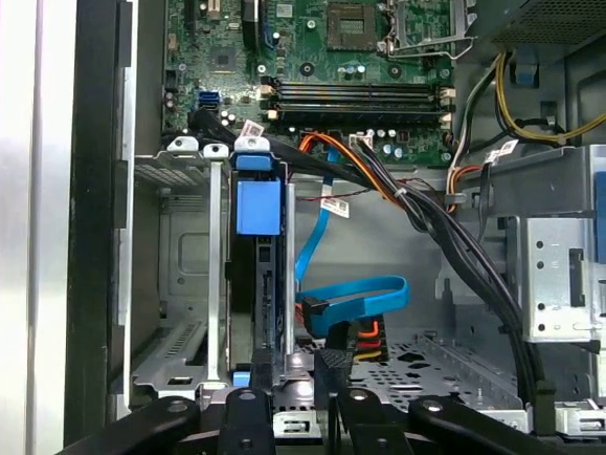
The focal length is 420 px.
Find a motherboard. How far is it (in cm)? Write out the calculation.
Location: (278, 41)
Opposite edges: (166, 59), (450, 59)
Span in the image = 450 - 166 = 284 px
Real span ≈ 24.1 cm
Depth = focal length · real span / span in the image = 420 · 24.1 / 284 = 35.6 cm
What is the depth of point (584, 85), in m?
0.347
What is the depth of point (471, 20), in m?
0.329
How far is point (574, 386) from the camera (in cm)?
21.5
